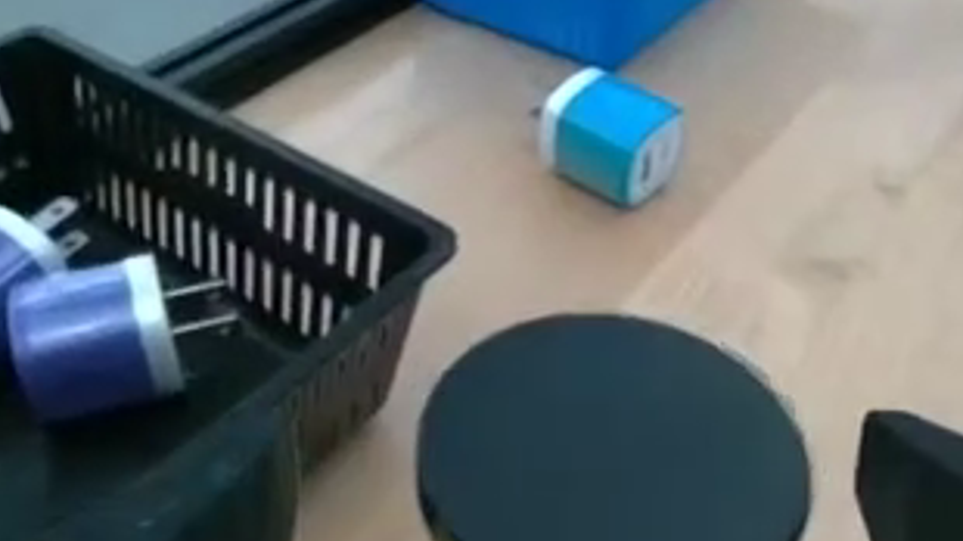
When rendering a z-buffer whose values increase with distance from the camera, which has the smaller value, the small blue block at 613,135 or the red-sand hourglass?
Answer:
The red-sand hourglass
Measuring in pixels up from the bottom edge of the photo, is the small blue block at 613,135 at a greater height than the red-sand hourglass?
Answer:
Yes
